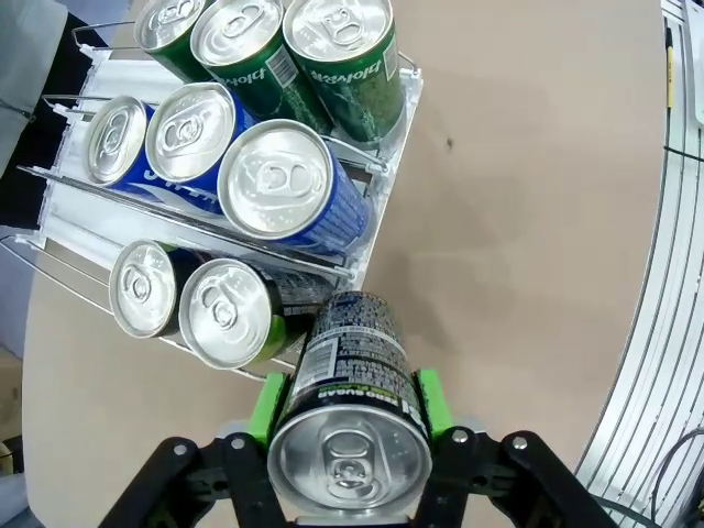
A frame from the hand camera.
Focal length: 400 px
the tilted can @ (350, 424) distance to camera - 102 millimeters
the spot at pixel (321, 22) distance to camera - 162 millimeters
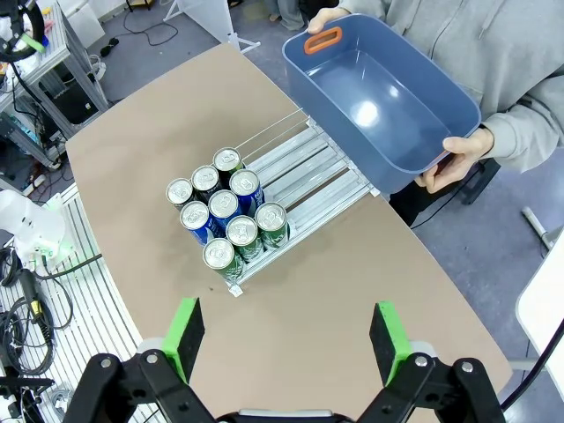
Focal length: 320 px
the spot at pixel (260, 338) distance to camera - 583 millimeters
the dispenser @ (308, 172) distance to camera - 694 millimeters
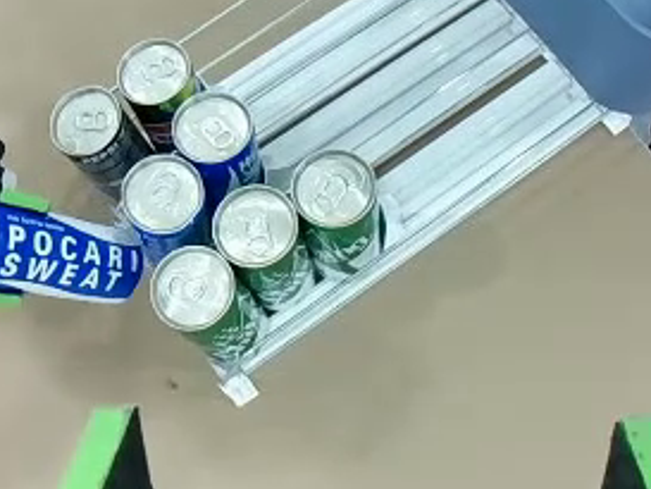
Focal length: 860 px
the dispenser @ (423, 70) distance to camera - 684 millimeters
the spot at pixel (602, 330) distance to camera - 614 millimeters
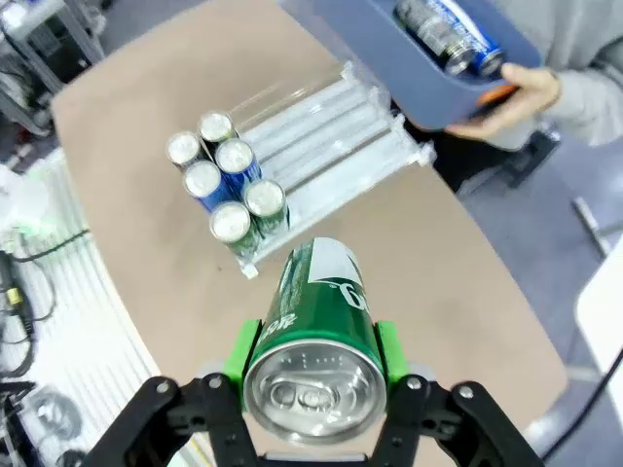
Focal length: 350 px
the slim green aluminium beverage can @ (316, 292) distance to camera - 137 millimeters
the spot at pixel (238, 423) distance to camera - 86 millimeters
